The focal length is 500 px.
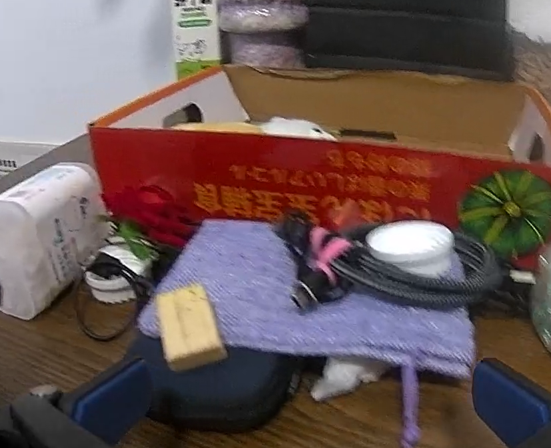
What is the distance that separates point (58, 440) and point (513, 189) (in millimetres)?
256

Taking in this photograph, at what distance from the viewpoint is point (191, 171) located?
324 millimetres

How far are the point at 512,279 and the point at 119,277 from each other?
216mm

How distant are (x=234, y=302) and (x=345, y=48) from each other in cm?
48.4

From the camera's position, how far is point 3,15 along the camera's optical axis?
3.226 feet

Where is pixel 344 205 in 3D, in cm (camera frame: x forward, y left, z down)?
(29.7, -4.2, -1.1)

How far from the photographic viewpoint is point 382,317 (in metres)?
0.203

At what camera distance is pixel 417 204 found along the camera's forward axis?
0.280 m

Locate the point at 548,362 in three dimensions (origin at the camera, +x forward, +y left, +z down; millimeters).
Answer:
(207, -131, 66)

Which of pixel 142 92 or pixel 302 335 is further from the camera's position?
pixel 142 92

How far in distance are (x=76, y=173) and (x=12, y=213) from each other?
54 mm

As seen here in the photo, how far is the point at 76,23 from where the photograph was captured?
2.984ft

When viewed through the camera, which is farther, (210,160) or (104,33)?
(104,33)

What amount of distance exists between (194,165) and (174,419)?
180 millimetres

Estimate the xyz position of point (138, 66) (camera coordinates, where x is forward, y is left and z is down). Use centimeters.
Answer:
(89.4, 26.5, -30.1)

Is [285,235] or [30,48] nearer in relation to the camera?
[285,235]

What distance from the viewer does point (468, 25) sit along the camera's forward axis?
52.7cm

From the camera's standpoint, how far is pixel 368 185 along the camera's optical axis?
285 millimetres

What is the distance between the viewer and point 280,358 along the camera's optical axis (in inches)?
7.56

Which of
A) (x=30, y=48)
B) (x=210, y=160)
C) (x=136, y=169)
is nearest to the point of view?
(x=210, y=160)

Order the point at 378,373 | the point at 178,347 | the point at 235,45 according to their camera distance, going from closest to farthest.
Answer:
the point at 178,347
the point at 378,373
the point at 235,45

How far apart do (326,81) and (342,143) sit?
0.241 meters

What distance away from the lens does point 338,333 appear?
0.637 ft
